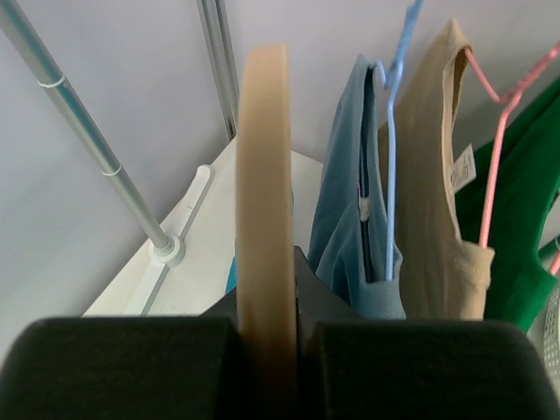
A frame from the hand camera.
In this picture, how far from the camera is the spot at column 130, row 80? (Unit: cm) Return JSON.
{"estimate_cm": 50}

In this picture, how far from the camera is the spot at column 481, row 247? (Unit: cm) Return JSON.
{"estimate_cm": 22}

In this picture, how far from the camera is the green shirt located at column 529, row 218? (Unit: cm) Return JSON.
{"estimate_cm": 27}

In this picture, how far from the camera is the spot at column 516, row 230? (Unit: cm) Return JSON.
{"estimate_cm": 28}

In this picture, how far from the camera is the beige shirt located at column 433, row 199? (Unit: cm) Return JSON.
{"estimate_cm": 30}

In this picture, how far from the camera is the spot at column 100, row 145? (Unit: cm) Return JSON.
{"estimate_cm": 38}

